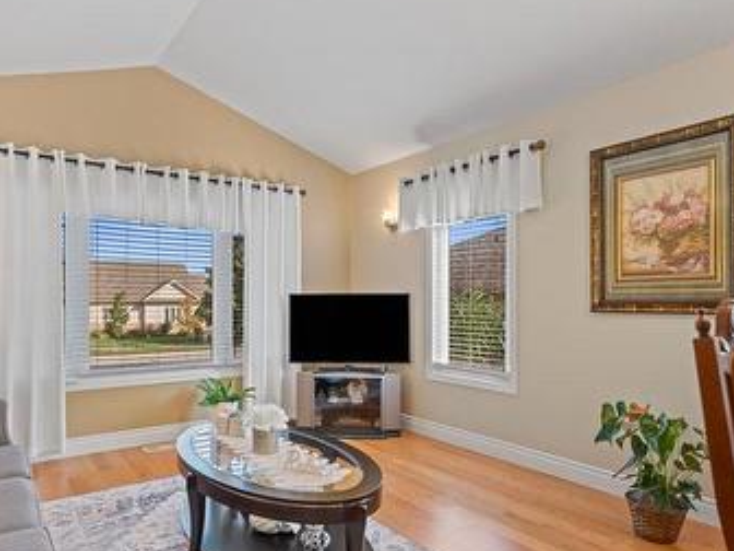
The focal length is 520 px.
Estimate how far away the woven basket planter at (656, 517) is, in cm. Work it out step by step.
Endpoints: (625, 493), (686, 519)
Actual size ≈ 30.0 cm
Size in the image = √((686 - 625)² + (519 - 493)²) = 66 px
Distance = focal length × actual size / size in the image = 520 × 30.0 / 66 = 236.4 cm
